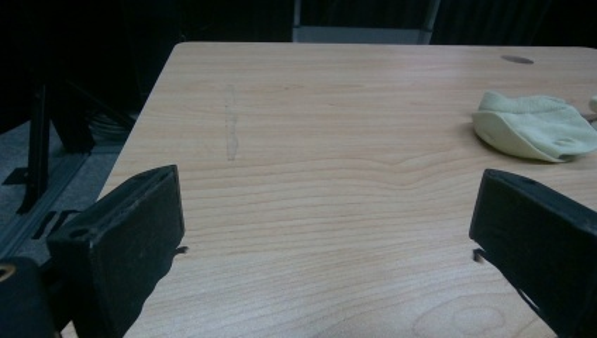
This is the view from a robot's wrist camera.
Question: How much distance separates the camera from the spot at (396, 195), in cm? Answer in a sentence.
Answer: The spot at (396, 195) is at a depth of 20.5cm.

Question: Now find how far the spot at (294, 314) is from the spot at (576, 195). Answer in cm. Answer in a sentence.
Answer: Going straight from the spot at (576, 195) to the spot at (294, 314) covers 21.9cm.

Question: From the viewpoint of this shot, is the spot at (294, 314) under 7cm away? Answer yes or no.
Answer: no

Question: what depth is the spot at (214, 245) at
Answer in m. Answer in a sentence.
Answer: The estimated depth of the spot at (214, 245) from the camera is 0.163m.

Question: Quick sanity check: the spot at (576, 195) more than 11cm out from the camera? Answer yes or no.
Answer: yes

